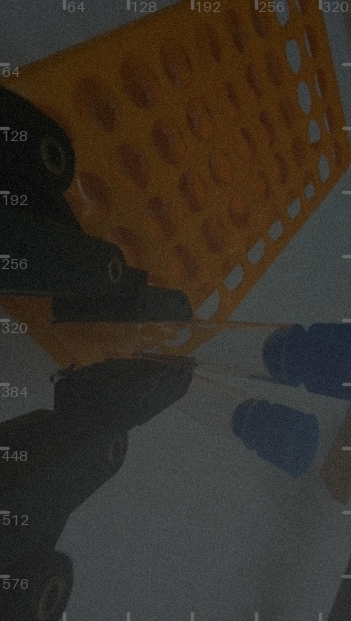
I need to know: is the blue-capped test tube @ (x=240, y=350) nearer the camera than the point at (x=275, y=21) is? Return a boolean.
True
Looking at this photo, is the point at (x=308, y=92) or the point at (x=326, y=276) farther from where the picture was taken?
The point at (x=326, y=276).
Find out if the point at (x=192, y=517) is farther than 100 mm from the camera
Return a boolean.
True
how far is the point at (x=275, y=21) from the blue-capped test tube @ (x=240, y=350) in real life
Around 189 mm.
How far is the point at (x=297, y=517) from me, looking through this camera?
Around 335 mm.
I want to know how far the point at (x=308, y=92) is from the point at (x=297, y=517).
Around 385 mm.
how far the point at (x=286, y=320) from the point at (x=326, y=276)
Around 82 mm.
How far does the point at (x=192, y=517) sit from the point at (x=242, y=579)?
Around 111 mm.
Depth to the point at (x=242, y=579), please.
Around 281 mm.
